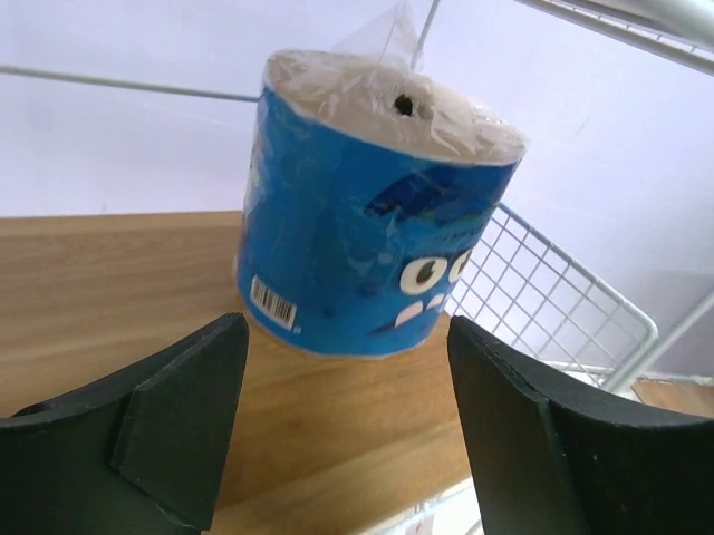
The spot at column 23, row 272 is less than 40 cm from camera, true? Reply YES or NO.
YES.
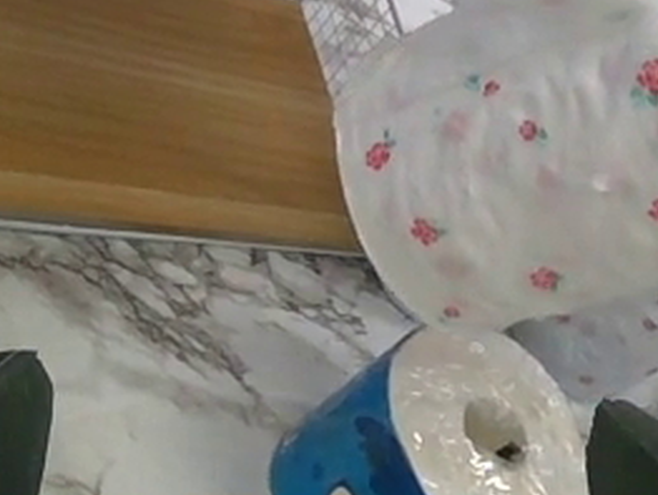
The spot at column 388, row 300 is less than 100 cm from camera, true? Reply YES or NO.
YES.
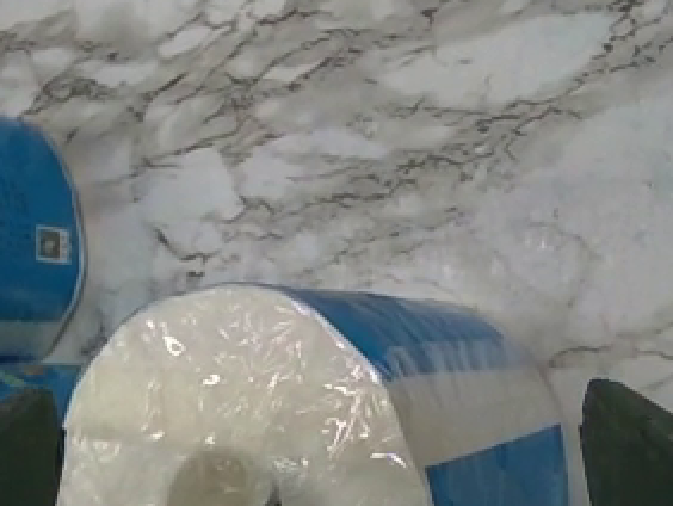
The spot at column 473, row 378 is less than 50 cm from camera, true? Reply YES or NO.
YES.
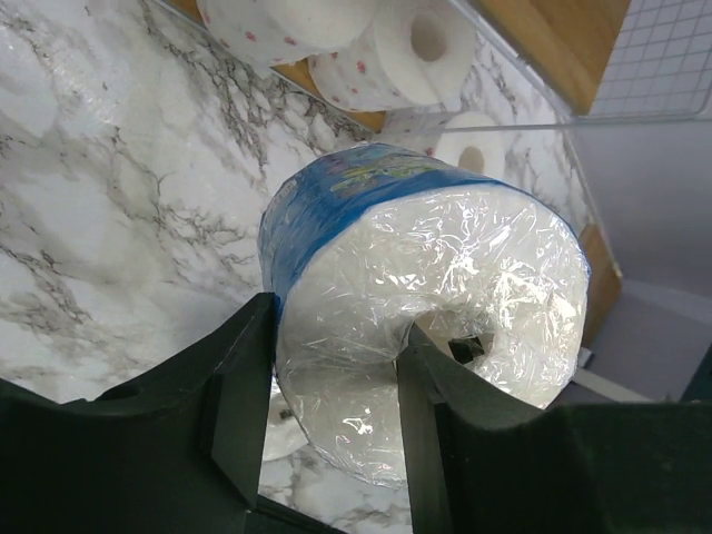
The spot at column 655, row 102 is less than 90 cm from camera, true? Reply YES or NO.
YES.
